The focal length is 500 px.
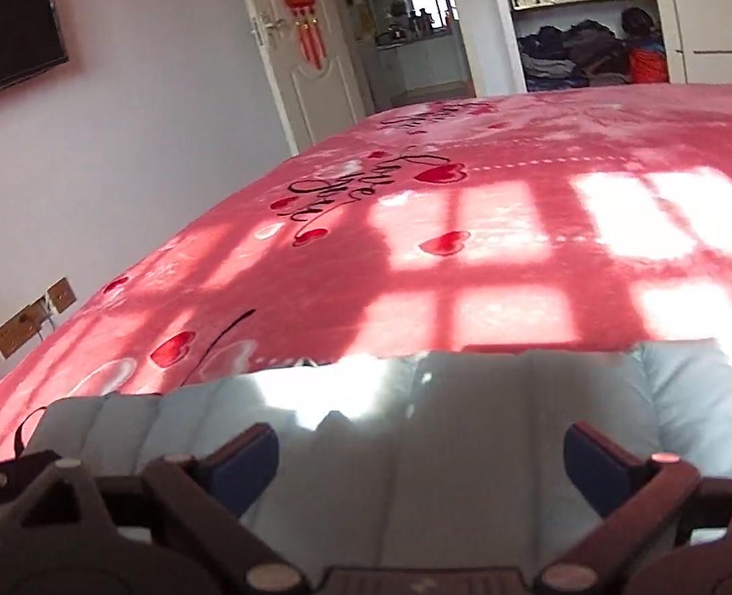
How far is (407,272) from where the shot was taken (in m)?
0.440

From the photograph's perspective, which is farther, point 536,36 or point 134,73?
point 536,36

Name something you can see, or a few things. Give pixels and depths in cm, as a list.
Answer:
- pink blanket (561,217): 45.4 cm

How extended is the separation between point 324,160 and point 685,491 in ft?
3.135

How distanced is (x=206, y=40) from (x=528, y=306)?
6.674ft

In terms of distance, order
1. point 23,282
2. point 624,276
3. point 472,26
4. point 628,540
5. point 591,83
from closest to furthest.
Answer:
point 628,540
point 624,276
point 23,282
point 591,83
point 472,26

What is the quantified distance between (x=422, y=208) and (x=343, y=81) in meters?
2.371

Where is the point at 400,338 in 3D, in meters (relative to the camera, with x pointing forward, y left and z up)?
(0.354, -0.024, -0.029)

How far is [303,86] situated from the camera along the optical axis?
2.361 metres

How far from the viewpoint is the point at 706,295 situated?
29.0cm

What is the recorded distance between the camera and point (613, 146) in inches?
24.10

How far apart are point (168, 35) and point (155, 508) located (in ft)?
6.786

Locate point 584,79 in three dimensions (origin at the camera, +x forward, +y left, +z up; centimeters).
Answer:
(196.2, -95.2, 99.4)

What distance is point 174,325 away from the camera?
1.602 feet

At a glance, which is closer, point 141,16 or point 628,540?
point 628,540

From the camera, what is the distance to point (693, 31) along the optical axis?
5.193 ft

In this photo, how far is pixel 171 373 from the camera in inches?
16.03

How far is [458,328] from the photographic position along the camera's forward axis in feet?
1.135
